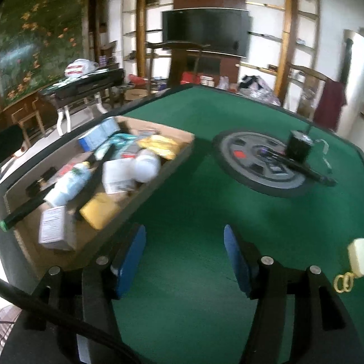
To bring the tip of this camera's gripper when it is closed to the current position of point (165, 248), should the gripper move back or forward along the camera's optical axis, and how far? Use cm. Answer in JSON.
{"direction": "forward", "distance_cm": 5.4}

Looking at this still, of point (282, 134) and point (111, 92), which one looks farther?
point (111, 92)

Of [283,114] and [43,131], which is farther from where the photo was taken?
[43,131]

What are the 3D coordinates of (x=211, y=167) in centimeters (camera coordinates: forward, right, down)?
(28.6, 4.9, -2.5)

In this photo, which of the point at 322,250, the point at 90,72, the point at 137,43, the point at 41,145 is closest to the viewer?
the point at 322,250

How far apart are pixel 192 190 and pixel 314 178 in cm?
25.6

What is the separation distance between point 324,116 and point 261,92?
83.3 cm

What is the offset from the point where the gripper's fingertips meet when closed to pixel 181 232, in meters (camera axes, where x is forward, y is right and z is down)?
(0.069, -0.003, 0.021)

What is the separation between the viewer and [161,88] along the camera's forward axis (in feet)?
6.821

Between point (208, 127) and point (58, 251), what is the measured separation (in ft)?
1.267

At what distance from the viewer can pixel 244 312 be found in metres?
0.128

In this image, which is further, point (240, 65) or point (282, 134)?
point (240, 65)

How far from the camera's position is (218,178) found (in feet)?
0.873

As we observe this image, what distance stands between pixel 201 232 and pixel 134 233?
0.380ft

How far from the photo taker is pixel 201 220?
0.210 metres

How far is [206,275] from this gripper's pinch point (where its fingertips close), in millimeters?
70

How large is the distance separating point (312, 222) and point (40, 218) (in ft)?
1.337

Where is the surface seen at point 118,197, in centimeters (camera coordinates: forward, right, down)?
(22.4, -8.6, 2.1)

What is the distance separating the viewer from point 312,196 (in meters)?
0.241

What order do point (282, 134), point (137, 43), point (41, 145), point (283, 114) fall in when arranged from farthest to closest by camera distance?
point (137, 43) > point (41, 145) > point (283, 114) > point (282, 134)

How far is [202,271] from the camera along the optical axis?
164 millimetres

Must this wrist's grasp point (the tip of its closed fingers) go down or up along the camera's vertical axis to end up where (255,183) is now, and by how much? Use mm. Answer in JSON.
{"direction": "up", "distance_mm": 37}

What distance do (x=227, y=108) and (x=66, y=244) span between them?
0.545m

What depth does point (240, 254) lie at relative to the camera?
8.0 centimetres

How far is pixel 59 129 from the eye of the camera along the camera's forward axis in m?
1.692

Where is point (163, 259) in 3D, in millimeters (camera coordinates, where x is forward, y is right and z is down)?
(173, -19, 84)

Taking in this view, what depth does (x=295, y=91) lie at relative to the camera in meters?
1.516
